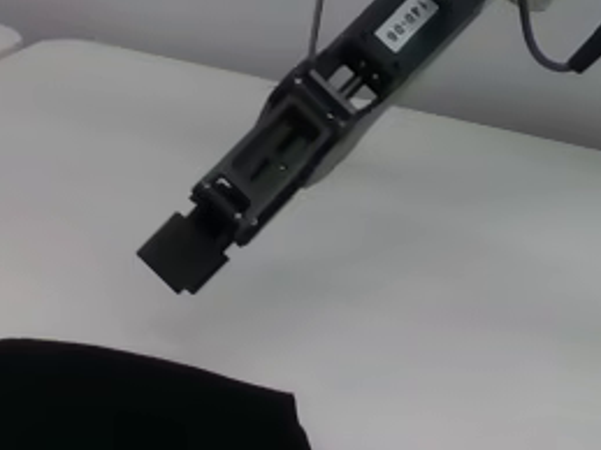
What's the z-distance of the surface at 56,330 from the camera?
[a] 111.1 centimetres
[b] 51.7 centimetres
Answer: b
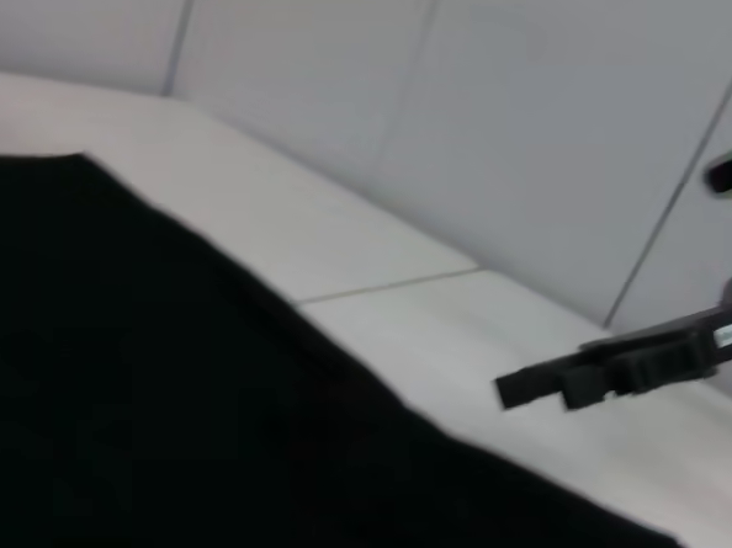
What's the z-distance of the shirt near 160,418 from the camera?
[a] 80.8 centimetres
[b] 40.9 centimetres
[c] 57.5 centimetres
[d] 113.6 centimetres
Answer: b
